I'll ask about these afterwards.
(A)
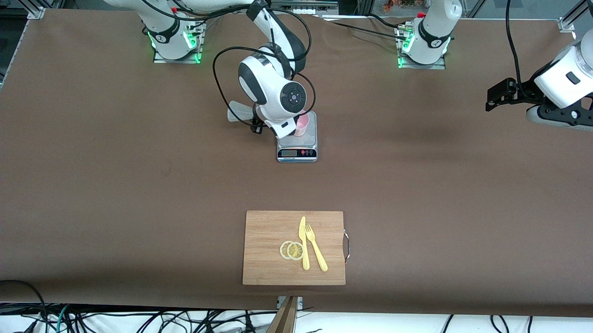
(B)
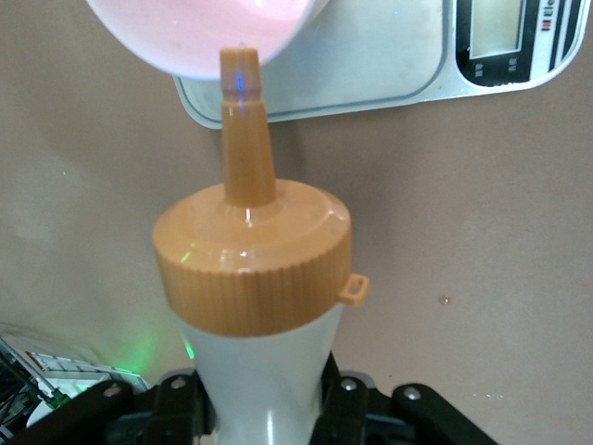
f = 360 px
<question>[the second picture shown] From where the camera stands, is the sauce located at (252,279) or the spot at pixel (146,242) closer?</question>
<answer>the sauce located at (252,279)</answer>
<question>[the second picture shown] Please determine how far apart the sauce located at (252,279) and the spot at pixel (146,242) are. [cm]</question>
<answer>approx. 29.6 centimetres</answer>
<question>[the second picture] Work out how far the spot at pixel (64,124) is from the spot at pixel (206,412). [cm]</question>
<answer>approx. 26.9 centimetres</answer>
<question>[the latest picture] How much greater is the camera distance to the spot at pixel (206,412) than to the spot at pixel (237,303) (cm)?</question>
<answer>approx. 4.7 centimetres</answer>
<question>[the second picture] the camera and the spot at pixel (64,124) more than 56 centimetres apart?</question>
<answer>no</answer>
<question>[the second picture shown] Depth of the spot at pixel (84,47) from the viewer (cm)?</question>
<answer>approx. 24.5 centimetres</answer>
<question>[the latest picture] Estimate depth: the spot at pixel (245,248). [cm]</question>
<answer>approx. 7.9 centimetres</answer>
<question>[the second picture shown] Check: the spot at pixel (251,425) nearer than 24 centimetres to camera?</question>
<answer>yes</answer>
